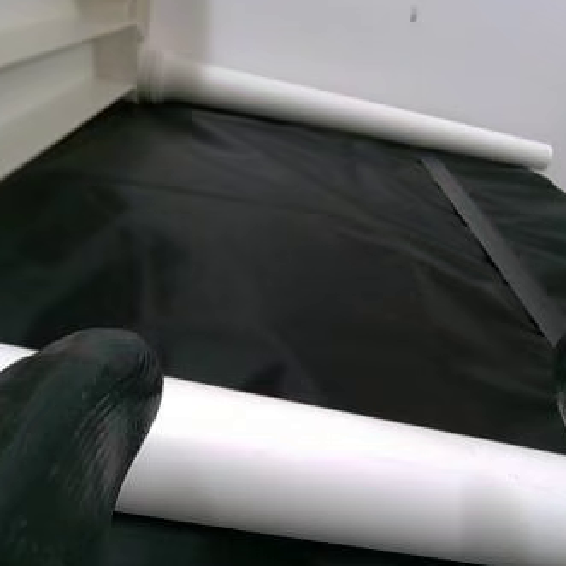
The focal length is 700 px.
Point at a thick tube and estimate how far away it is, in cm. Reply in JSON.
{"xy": [166, 77], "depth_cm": 58.4}
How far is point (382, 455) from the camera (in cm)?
16.6
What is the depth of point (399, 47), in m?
0.599
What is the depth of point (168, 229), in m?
0.333
